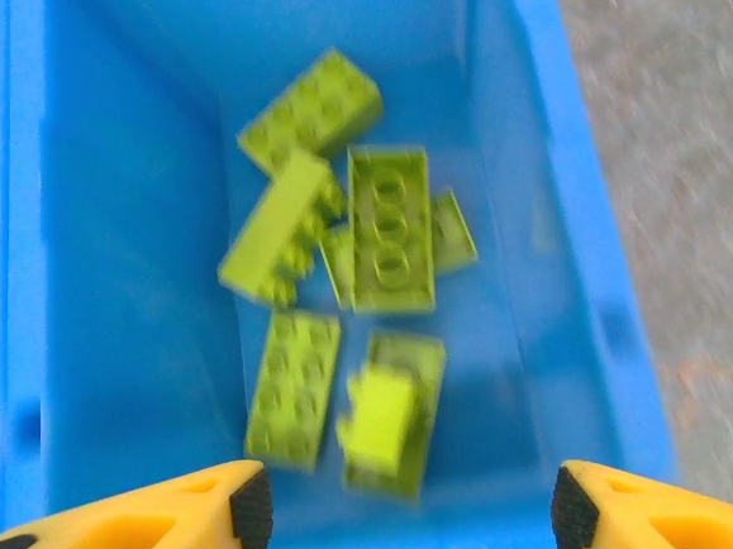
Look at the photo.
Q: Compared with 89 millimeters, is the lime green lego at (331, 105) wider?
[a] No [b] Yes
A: [a]
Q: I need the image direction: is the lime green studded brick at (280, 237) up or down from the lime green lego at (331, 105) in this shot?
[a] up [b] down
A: [b]
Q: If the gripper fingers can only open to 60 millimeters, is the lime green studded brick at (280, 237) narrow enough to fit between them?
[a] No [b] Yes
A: [b]
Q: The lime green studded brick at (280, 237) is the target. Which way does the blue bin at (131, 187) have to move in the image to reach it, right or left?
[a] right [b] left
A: [a]
